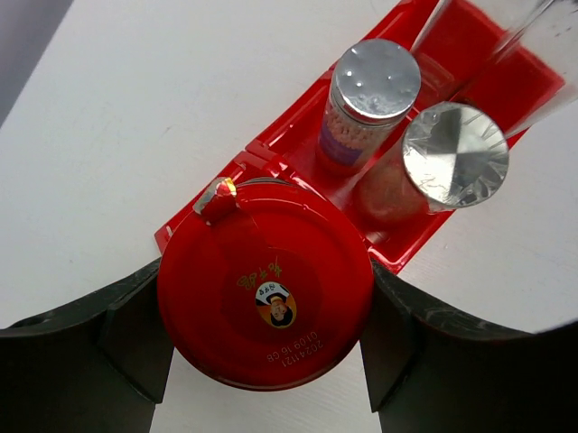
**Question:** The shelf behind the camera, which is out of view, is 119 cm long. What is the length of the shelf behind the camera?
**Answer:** 119 cm

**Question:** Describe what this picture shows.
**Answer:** Seen from above, a black gripper holds a red-lidded jar beside a red caddy containing two silver-topped shakers and clear containers on a white surface.

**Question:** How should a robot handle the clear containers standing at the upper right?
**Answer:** Gently and upright, without squeezing hard

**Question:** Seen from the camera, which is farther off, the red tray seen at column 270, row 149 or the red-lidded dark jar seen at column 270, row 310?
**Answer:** red tray

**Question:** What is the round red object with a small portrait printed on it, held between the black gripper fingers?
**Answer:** A jar lid

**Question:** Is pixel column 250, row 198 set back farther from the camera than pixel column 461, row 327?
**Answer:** yes

